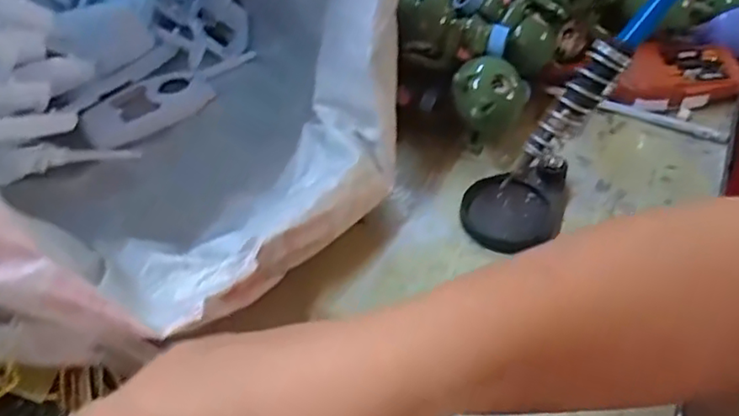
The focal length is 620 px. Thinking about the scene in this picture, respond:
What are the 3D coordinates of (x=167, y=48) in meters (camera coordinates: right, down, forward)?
(-0.188, -0.148, 0.574)

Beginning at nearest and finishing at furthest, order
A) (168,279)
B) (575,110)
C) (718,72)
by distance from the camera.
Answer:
1. (168,279)
2. (575,110)
3. (718,72)

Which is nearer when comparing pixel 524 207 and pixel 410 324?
pixel 410 324

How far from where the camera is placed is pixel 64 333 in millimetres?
324

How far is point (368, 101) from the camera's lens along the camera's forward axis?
41.7 cm

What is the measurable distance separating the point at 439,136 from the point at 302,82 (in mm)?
135

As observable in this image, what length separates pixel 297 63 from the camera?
0.570 m

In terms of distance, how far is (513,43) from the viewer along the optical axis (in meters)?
0.500

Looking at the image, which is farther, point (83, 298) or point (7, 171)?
point (7, 171)

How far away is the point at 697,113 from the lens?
1.681ft

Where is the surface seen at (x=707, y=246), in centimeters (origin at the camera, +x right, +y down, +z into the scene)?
(13.9, 1.6, 25.3)

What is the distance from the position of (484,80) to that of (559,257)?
26.0 centimetres

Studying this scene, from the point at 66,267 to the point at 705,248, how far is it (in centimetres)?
28.8

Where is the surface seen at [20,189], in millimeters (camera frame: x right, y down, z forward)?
(-259, -13, 459)

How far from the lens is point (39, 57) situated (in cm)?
45.4

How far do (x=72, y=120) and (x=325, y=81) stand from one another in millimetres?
202

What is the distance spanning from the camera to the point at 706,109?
513mm

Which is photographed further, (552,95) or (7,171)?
(552,95)

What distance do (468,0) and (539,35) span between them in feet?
0.220

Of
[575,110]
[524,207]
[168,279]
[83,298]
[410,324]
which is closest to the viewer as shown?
[410,324]

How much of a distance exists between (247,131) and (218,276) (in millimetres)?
197

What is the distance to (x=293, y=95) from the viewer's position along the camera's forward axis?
1.793 feet

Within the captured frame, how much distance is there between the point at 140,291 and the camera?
1.184ft
